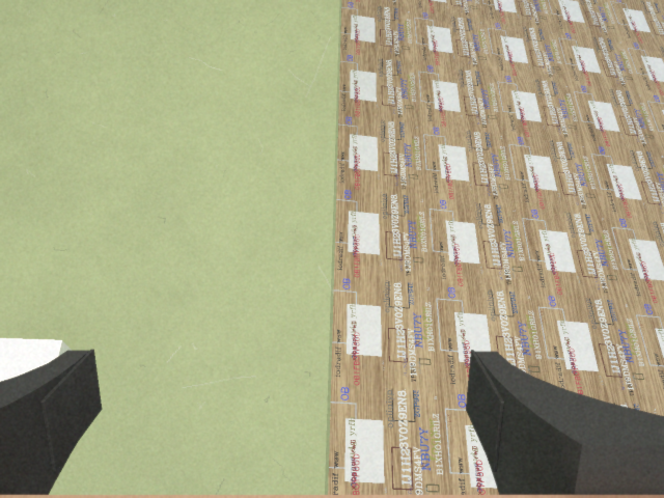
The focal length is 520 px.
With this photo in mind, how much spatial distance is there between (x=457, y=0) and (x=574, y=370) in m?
1.268

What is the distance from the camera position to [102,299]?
290 mm

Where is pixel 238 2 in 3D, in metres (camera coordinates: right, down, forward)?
(-0.078, -0.204, 0.427)

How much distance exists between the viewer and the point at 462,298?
119.6 cm

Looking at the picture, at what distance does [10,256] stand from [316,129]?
8.27 inches

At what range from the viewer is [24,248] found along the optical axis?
11.74 inches

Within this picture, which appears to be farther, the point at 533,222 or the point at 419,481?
the point at 533,222

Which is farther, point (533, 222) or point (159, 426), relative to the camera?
point (533, 222)

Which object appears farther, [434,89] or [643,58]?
[643,58]

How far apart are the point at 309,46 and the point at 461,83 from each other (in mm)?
1251

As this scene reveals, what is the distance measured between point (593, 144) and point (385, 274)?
0.793m

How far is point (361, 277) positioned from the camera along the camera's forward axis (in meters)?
1.186

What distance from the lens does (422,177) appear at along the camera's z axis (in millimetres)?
1353

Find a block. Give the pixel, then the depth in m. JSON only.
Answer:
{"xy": [27, 355], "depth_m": 0.248}

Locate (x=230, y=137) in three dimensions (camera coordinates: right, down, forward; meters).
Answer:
(-0.070, -0.077, 0.358)

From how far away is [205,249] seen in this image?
314mm

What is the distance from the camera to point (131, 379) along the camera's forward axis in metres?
0.271

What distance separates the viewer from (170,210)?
32.4 centimetres
